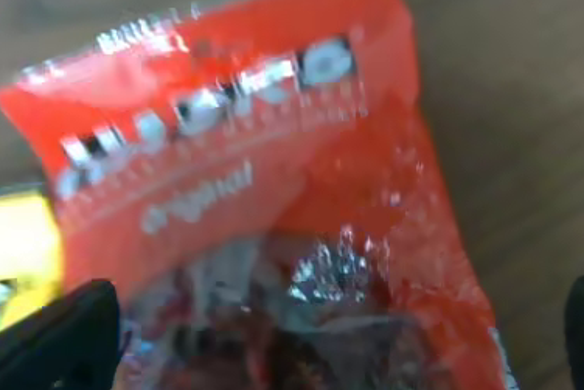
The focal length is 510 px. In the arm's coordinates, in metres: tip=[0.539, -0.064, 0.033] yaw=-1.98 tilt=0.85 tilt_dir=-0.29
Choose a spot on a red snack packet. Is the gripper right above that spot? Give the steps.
Red snack packet: pixel (263, 201)
Spot straight below the gripper: (338, 323)
Offset right in the picture ~ -0.017 m
Offset up in the picture ~ 0.026 m
Picture right, in the arm's axes = (cos(yaw), sin(yaw)) = (cos(-1.98), sin(-1.98)) = (-0.398, -0.917)
Picture up, in the arm's axes = (-sin(yaw), cos(yaw)) = (0.917, -0.398)
Move = offset right * picture right + offset up * picture up = -0.017 * (-0.398, -0.917) + 0.026 * (0.917, -0.398) = (0.031, 0.005) m
Goal = tip + move = (0.539, -0.064) + (0.031, 0.005) = (0.570, -0.059) m
Distance to move = sqrt(0.031**2 + 0.005**2) = 0.031 m
Lined up (within 0.02 m)? 0.031 >= 0.02, so no
